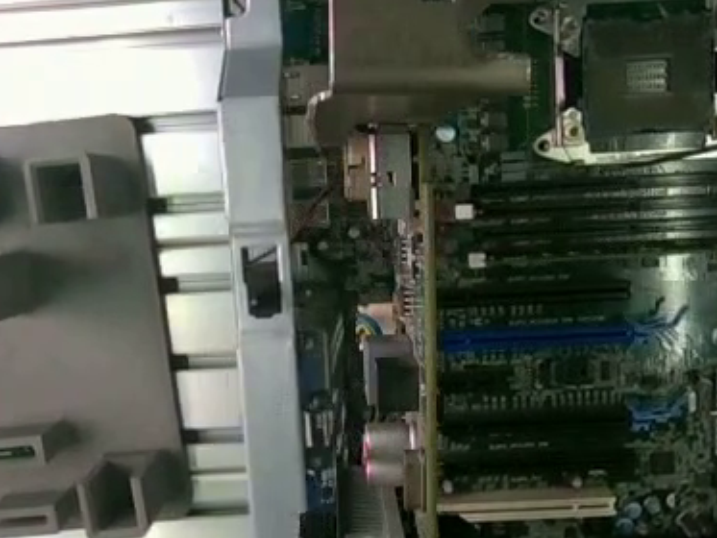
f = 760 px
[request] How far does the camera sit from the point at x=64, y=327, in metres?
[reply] 0.380
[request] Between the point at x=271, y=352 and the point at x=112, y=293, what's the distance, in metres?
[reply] 0.196
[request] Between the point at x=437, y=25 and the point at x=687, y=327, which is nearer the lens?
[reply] point at x=437, y=25
